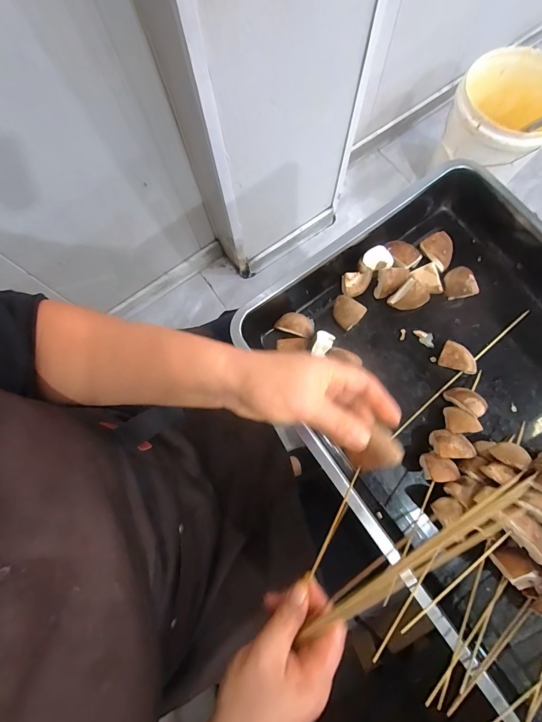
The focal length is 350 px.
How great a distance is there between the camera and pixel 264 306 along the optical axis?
46.2 centimetres

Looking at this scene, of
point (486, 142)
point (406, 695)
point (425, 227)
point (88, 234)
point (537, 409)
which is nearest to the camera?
point (537, 409)

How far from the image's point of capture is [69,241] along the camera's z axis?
81.2cm

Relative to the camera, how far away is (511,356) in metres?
0.459

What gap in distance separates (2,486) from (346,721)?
79.3cm

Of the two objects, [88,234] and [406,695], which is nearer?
[406,695]

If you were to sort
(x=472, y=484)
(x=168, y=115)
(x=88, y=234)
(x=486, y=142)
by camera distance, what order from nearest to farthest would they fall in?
(x=472, y=484) → (x=168, y=115) → (x=88, y=234) → (x=486, y=142)

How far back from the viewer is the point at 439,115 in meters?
1.356

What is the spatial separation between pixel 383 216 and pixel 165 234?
28.49 inches

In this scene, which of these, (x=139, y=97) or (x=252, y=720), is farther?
(x=139, y=97)

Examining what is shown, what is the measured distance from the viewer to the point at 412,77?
1123 mm

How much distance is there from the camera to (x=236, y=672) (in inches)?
10.90

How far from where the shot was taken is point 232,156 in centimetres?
73.6

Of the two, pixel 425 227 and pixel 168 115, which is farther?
pixel 168 115

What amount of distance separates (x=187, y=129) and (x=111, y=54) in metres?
0.234

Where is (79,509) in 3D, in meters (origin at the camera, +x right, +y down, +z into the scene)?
(-0.133, 0.103, 0.244)

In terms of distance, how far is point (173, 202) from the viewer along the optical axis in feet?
3.032

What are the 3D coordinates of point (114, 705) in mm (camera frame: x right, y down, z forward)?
(-93, 204, 208)

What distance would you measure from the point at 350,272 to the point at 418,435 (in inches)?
9.00

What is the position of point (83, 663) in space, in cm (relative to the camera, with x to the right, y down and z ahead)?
(-11.0, 17.8, 20.6)

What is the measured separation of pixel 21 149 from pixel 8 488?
64.0 centimetres

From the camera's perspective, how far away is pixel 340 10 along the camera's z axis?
0.590 m

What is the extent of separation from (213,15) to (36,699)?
28.54 inches
